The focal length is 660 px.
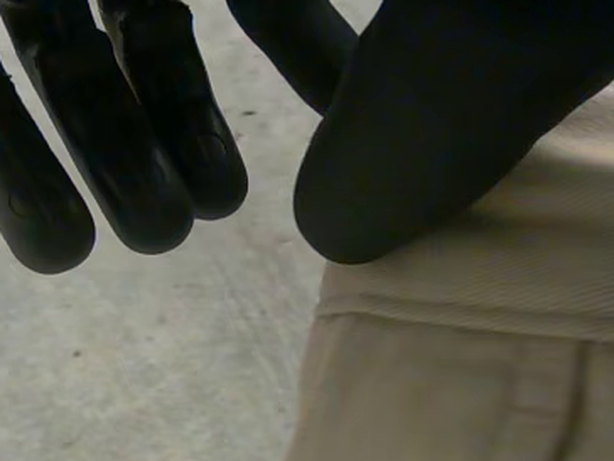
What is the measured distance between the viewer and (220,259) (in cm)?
52.2

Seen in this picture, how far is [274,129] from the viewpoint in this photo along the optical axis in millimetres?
555

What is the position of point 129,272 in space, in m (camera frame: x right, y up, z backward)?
(-0.139, -0.033, -0.503)

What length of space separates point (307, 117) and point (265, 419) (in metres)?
0.250

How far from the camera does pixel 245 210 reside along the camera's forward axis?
53.5cm

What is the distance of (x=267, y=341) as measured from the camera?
1.698 feet

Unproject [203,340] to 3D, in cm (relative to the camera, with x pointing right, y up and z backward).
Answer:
(-8.1, -8.5, -50.6)

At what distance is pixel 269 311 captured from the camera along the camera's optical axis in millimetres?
523

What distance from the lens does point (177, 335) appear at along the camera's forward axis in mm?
502

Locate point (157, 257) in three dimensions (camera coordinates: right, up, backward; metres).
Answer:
(-0.118, -0.021, -0.511)

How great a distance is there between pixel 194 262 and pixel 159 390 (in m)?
0.103

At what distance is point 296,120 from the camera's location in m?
0.561

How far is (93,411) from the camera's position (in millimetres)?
476

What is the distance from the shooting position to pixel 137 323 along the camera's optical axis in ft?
1.630

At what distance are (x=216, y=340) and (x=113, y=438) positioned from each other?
4.20 inches
